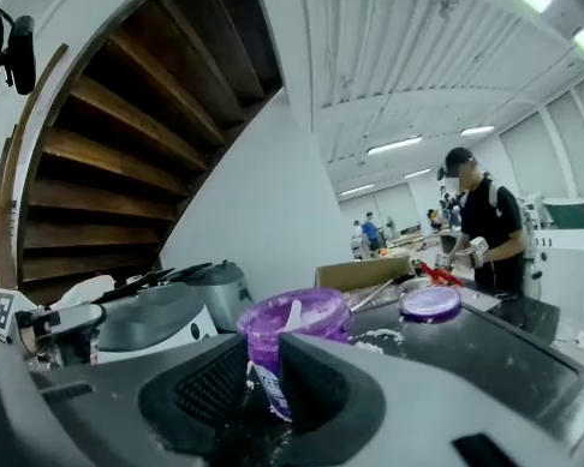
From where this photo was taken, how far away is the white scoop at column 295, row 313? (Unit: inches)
8.6
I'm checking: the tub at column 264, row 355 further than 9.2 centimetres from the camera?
Yes.
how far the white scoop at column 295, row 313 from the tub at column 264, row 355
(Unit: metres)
0.064
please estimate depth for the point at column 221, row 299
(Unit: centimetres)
93.2
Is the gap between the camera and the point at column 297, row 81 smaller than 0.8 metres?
No.
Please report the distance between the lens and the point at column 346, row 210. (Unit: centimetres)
463.5
